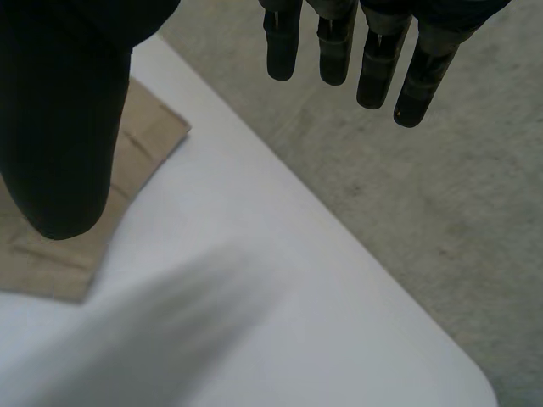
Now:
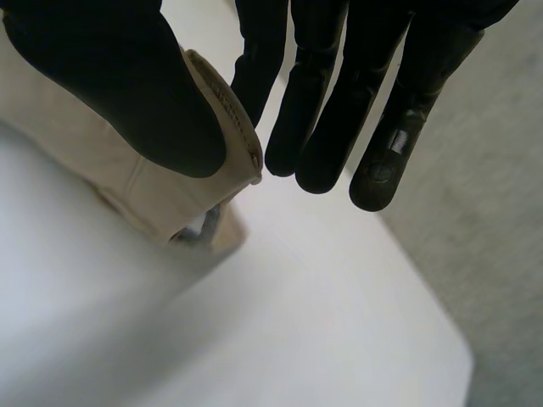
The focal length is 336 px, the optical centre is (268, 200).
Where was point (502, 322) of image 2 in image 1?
[516, 338]
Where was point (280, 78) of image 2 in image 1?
[226, 104]
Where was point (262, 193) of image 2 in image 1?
[228, 232]
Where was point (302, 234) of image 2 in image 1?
[284, 276]
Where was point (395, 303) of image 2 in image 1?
[402, 339]
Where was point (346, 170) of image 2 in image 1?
[315, 194]
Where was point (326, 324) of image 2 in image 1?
[336, 390]
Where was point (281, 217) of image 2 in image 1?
[255, 259]
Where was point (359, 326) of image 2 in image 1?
[373, 380]
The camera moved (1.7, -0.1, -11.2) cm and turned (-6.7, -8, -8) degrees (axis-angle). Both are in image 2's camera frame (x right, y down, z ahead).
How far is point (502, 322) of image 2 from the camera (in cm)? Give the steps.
In image 1: (516, 338)
Lens distortion: small
Corrected for the turn = (516, 338) rotated by (6.7, 8, 8) degrees = (560, 345)
Disparity in x = 560 - 502 = 58 px
Pixels from centre = 560 - 268 = 292 px
Depth = (focal length * move right - pixels from centre * move ahead) / disparity = (336 * 1.7 - 292 * (-11.2)) / 58 = (571.2 - (-3270.4)) / 58 = 3841.6 / 58 = 66.2 cm
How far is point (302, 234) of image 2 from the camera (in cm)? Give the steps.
In image 1: (284, 276)
Lens distortion: small
Corrected for the turn = (284, 276) rotated by (6.7, 8, 8) degrees = (323, 241)
Disparity in x = 323 - 302 = 21 px
Pixels from centre = 323 - 268 = 55 px
Depth = (focal length * move right - pixels from centre * move ahead) / disparity = (336 * 1.7 - 55 * (-11.2)) / 21 = (571.2 - (-616)) / 21 = 1187.2 / 21 = 56.5 cm
